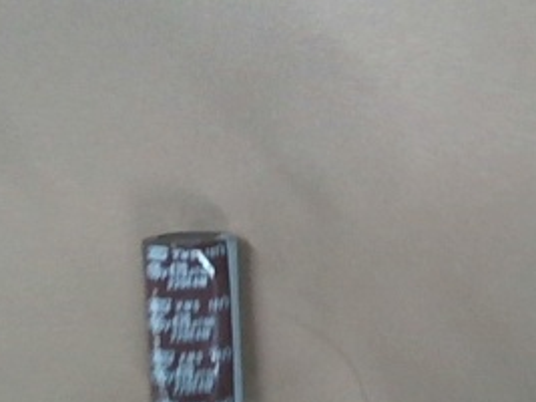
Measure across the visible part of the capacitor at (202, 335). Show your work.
Actual size ≈ 2.8 cm
Edges: (149, 335), (241, 335)
Size in pixels = 241 - 149 = 92 px
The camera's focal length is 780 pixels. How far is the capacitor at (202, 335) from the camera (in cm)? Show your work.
Depth = focal length · actual size / size in pixels = 780 · 2.8 / 92 = 23.7 cm
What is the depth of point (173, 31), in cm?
25.6
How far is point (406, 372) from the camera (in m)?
0.257
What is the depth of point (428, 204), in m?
0.249
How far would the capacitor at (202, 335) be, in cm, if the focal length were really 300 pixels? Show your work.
Depth = focal length · actual size / size in pixels = 300 · 2.8 / 92 = 9.1 cm
